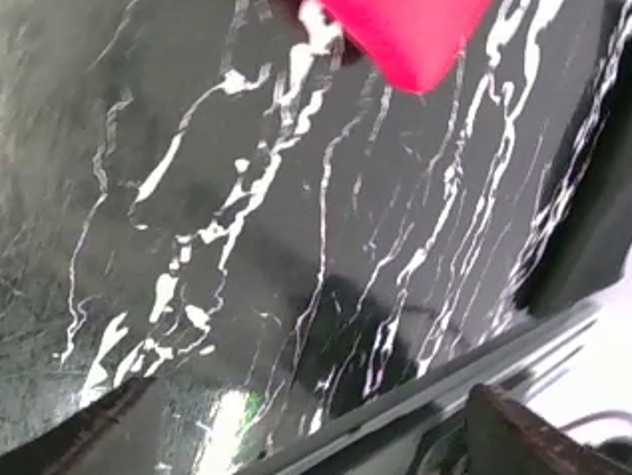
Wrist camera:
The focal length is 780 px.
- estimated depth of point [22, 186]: 16.4 centimetres
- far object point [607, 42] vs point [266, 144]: Point [607, 42]
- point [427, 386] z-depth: 44.7 centimetres
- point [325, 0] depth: 19.6 centimetres
